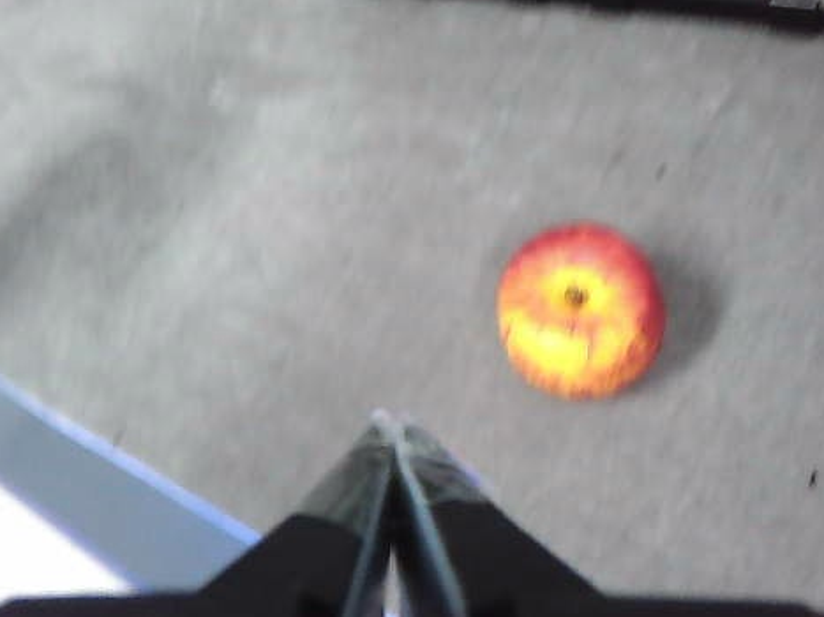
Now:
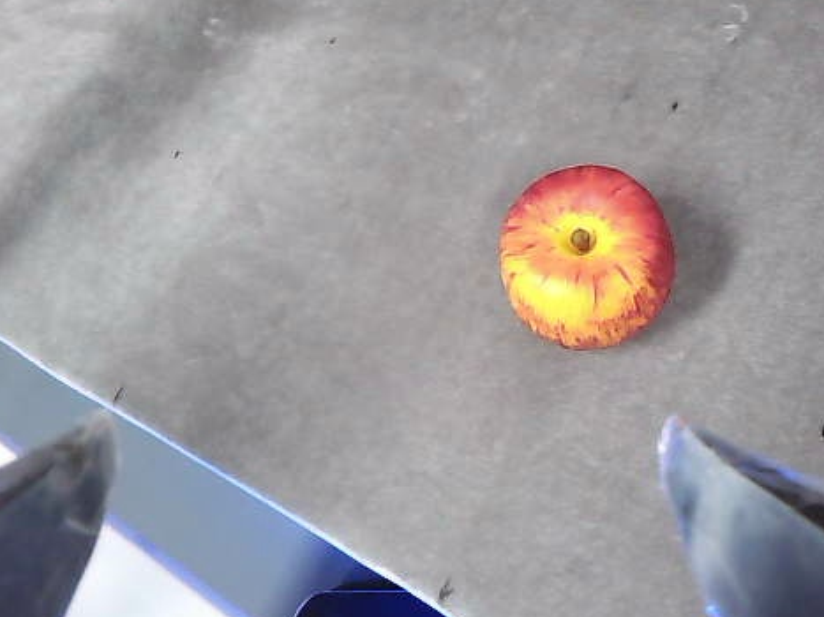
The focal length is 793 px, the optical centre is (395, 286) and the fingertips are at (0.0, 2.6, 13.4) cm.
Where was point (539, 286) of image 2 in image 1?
[534, 338]
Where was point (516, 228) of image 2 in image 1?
[512, 283]
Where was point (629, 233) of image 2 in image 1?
[620, 290]
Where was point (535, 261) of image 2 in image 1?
[531, 315]
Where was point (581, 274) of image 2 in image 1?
[575, 328]
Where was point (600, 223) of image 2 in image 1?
[593, 279]
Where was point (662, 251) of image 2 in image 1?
[653, 307]
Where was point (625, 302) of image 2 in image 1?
[618, 355]
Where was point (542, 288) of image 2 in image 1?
[538, 340]
